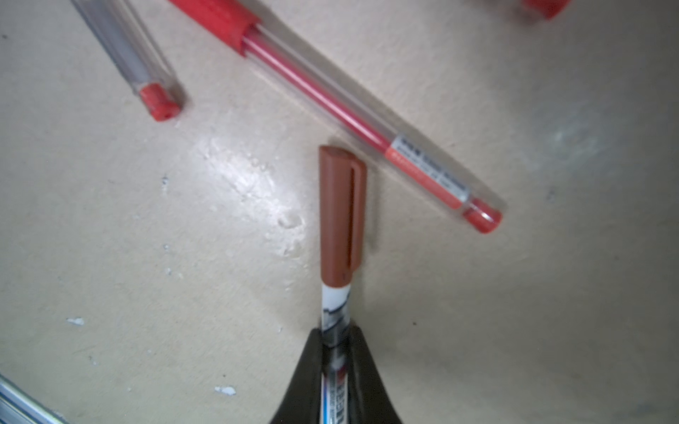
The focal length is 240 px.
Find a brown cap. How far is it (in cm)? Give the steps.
Position in the image: (343, 168)
Endpoints: (320, 216), (363, 216)
Span in the image = 363 - 320 = 43 px
True span: about 1.3 cm
Distance from the camera = focal length * true span / span in the image = 240 * 1.3 / 43 = 7.3 cm
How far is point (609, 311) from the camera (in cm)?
7.8
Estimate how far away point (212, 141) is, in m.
0.079
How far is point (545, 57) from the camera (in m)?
0.060
